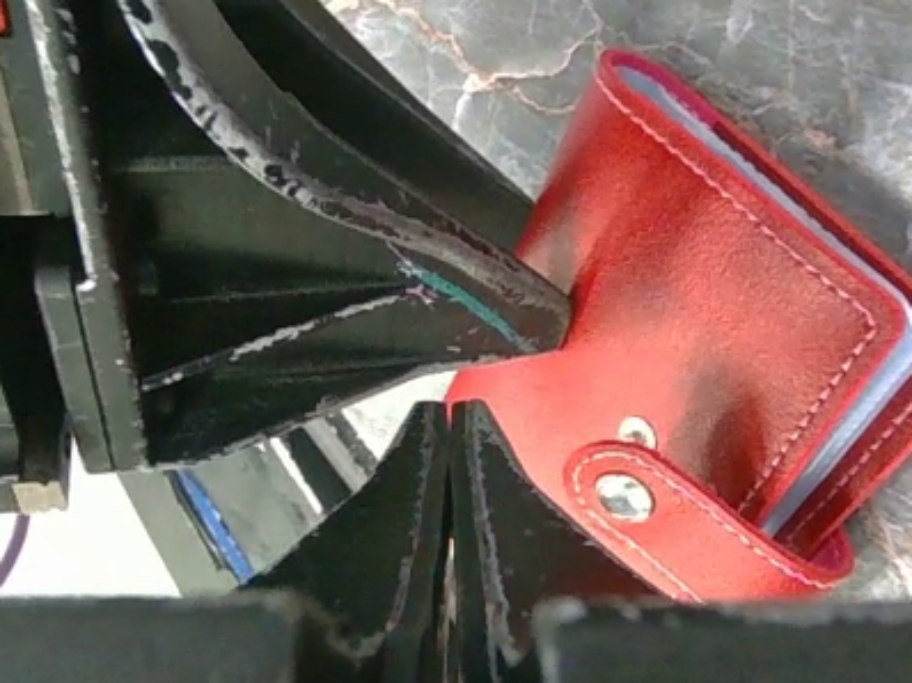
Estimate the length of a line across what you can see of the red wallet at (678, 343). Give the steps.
Real size ≈ 7.4 cm
Edge pixels: (533, 221), (864, 500)
Apparent size = sqrt((864 - 533)^2 + (500 - 221)^2) = 433 px
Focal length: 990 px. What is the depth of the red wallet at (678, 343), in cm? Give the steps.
Distance = focal length * real size / apparent size = 990 * 7.4 / 433 = 16.9 cm
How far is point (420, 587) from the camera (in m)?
0.079
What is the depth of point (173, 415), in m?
0.162
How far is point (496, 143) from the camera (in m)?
0.214
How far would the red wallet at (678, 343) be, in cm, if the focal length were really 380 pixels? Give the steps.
Distance = focal length * real size / apparent size = 380 * 7.4 / 433 = 6.5 cm
